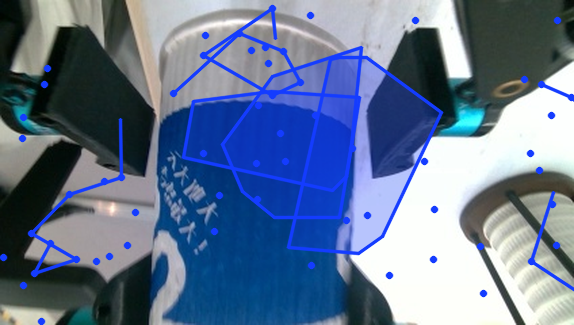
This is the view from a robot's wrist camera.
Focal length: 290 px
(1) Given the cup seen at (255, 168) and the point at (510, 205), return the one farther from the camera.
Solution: point at (510, 205)
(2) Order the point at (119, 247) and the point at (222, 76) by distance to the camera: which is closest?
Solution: point at (222, 76)
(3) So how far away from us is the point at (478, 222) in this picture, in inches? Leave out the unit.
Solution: 11.8
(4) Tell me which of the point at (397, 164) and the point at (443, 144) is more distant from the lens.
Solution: point at (443, 144)
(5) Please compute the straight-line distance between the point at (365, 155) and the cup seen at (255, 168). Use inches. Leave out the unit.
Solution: 7.5
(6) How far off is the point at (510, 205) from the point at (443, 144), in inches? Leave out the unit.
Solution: 3.8
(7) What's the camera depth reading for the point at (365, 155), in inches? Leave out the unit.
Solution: 10.2
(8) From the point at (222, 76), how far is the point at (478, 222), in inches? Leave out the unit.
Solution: 12.4
